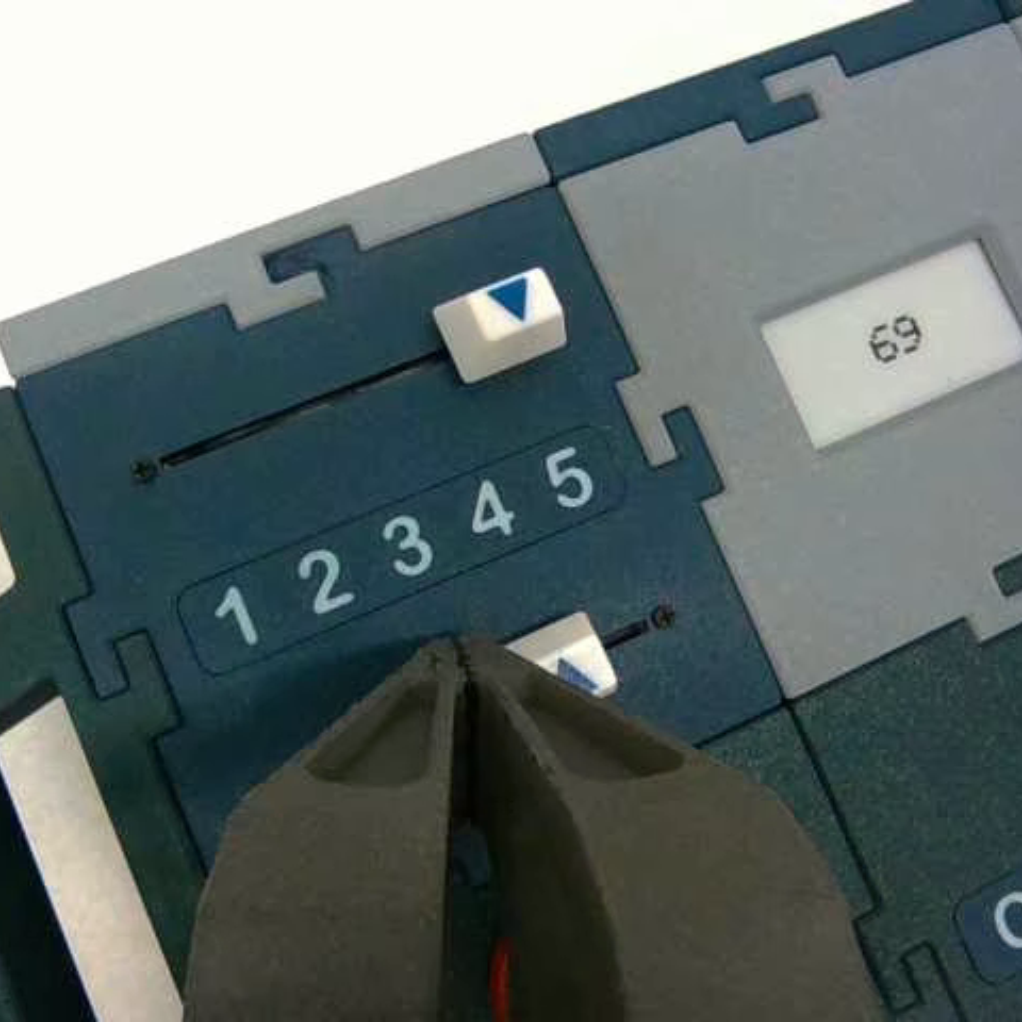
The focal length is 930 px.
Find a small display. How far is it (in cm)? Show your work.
Position in the image: (912, 335)
Opposite edges: (870, 281), (924, 404)
Span in the image = √((924 − 870)² + (404 − 281)²) = 134 px
Real span ≈ 2.5 cm
Depth = focal length × real span / span in the image = 930 × 2.5 / 134 = 17.4 cm
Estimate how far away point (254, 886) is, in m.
0.072
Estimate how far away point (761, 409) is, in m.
0.163
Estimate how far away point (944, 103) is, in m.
0.174
